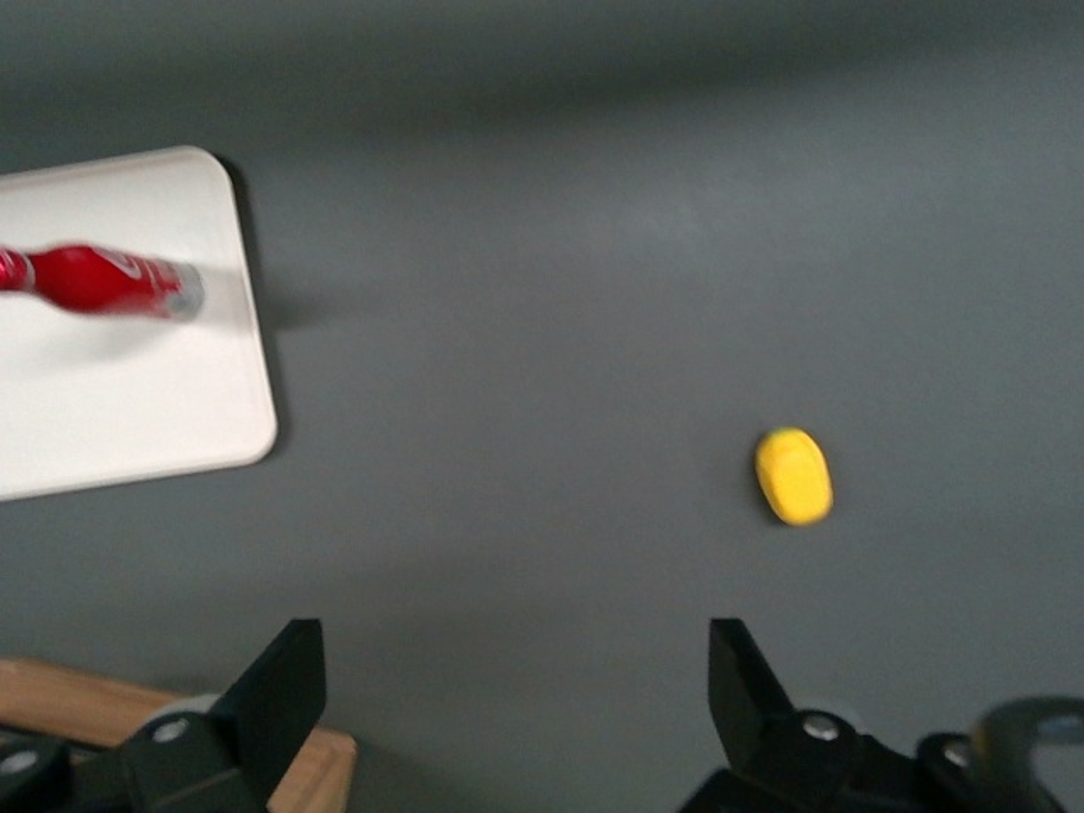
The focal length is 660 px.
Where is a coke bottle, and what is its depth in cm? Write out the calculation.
Pixel: (80, 278)
Endpoints: (99, 312), (103, 247)
Apparent size = √((103 − 99)² + (312 − 247)²) = 65 px
Physical size ≈ 4.4 cm
Depth = focal length × physical size / apparent size = 660 × 4.4 / 65 = 44.7 cm
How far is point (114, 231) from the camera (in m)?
0.549
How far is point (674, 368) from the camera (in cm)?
55.4
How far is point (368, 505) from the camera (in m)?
0.569
